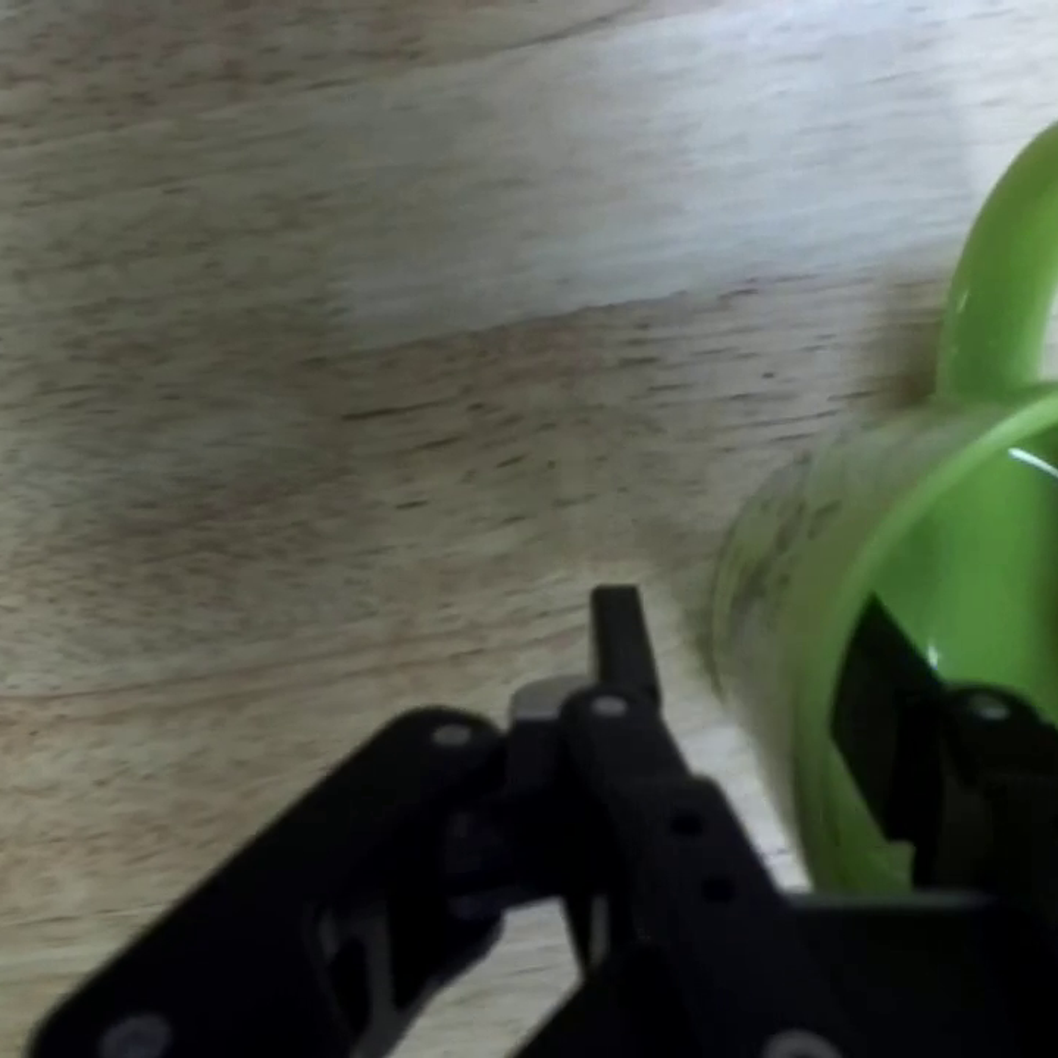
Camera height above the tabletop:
21 centimetres
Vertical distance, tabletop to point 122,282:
0 centimetres
